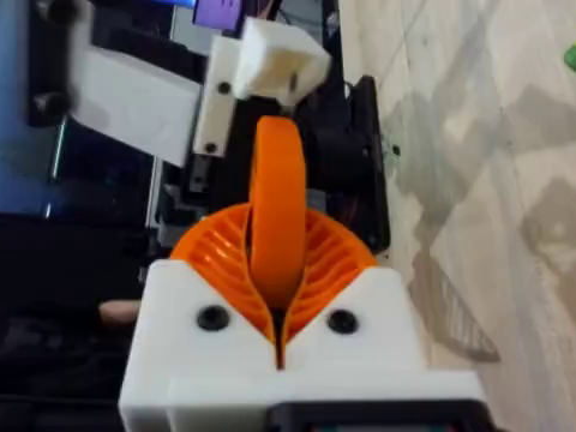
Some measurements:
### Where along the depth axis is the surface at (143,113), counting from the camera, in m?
0.294 meters.

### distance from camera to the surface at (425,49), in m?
0.398 meters.

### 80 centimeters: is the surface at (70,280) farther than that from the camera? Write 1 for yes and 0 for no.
1

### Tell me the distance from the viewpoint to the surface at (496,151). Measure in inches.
11.9 inches.

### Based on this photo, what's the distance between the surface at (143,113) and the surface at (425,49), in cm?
25.8 centimeters.

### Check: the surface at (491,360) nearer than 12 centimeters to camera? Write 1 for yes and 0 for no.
0

